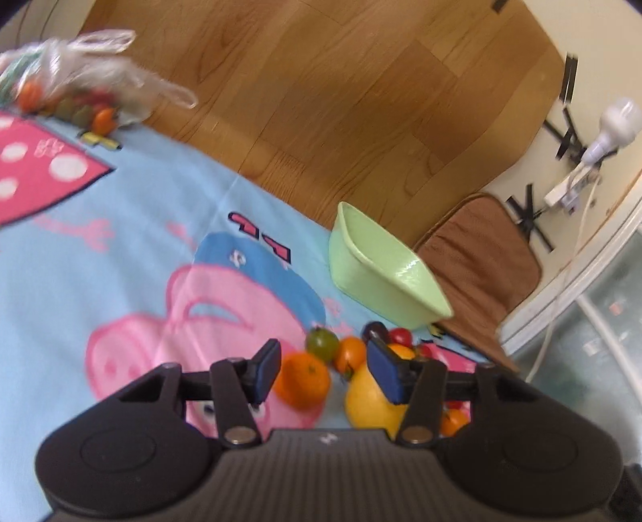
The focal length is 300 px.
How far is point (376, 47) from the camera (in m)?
0.327
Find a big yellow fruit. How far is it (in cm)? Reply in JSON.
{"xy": [368, 408], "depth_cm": 18.1}
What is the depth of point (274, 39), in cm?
31.9
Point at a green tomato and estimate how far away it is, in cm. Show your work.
Location: (322, 343)
Edge pixels: (307, 334), (337, 352)
Size in the image = √((337 - 307)² + (352 - 334)²) = 35 px
Actual size ≈ 2.7 cm
Distance = focal length · actual size / size in the image = 300 · 2.7 / 35 = 23.1 cm
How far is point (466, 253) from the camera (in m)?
0.556
